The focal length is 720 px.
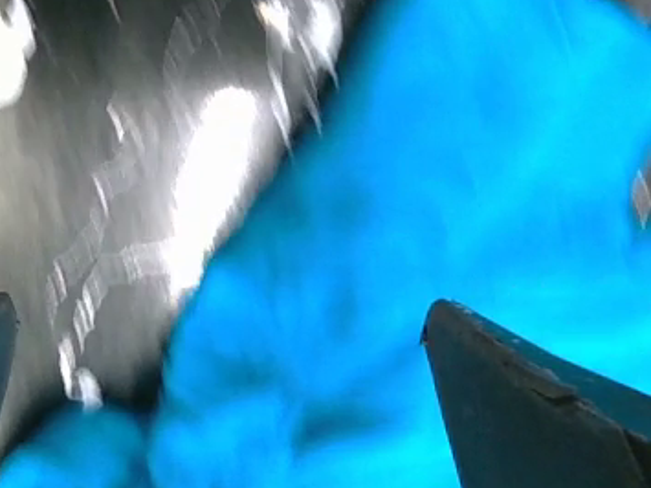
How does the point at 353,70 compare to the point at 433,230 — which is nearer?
the point at 353,70

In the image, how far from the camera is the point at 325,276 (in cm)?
24.3

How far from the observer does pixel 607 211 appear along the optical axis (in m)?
0.257

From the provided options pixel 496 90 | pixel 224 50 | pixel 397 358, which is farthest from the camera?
pixel 397 358

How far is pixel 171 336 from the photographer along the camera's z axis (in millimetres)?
246

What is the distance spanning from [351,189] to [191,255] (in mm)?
56

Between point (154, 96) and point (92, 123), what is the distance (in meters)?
0.020

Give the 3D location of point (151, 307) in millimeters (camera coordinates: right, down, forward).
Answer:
(-59, 21, 237)

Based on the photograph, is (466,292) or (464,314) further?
(466,292)

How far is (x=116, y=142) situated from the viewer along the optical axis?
20.5cm

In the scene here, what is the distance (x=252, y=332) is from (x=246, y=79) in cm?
8.7

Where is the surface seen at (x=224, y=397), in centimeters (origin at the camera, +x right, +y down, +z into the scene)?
(-3.5, 5.3, 24.9)

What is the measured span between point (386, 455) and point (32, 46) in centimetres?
19.4

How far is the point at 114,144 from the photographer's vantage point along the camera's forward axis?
205 millimetres

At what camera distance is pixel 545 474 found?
9.7cm

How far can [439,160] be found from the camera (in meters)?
0.232

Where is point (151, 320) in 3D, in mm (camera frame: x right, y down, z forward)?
(-59, 26, 240)

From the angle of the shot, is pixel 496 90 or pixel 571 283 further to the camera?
pixel 571 283

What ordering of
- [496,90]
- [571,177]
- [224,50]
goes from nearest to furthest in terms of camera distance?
1. [224,50]
2. [496,90]
3. [571,177]

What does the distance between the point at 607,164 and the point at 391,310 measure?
0.086 meters

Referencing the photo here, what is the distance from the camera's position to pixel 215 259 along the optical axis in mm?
231

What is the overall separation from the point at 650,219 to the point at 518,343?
0.588ft

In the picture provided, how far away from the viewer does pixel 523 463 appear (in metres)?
0.104
